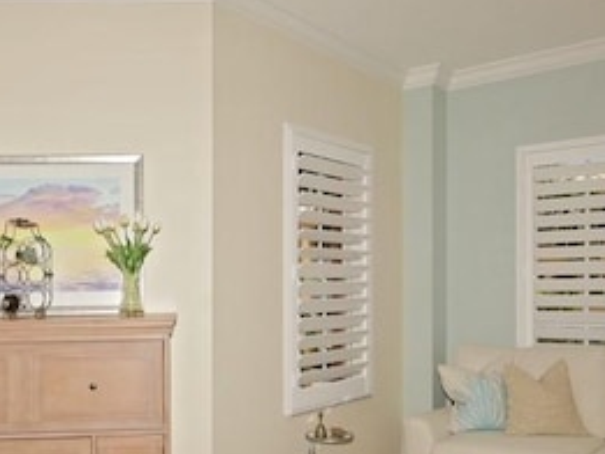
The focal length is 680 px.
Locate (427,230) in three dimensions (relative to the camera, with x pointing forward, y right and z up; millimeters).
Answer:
(5111, 876, -45)

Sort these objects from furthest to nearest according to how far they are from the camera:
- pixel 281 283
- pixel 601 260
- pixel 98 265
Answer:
pixel 601 260, pixel 281 283, pixel 98 265

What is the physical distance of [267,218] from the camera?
3.91 meters

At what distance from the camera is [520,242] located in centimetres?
502

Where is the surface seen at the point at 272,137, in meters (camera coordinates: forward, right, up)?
(3.99, -0.19, 0.50)

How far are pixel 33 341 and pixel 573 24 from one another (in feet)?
11.9

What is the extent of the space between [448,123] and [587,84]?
0.94 m

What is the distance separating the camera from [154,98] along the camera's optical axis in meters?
3.52

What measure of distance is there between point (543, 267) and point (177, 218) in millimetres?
2716

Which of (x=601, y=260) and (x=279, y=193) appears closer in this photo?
(x=279, y=193)

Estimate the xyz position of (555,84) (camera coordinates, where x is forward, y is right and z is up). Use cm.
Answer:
(501, 167, 94)

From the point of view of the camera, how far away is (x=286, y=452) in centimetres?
392

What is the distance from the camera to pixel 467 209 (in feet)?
17.2

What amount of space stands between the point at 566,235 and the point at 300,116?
2.03m

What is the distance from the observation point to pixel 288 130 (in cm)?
409

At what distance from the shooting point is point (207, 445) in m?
3.41

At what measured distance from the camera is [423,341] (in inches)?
198

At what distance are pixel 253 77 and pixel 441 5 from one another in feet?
3.72

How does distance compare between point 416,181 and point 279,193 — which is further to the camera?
point 416,181

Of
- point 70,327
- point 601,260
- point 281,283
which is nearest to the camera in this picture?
point 70,327

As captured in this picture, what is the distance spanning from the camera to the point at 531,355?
4433 millimetres

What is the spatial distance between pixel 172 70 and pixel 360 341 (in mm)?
2179

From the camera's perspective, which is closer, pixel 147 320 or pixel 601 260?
pixel 147 320
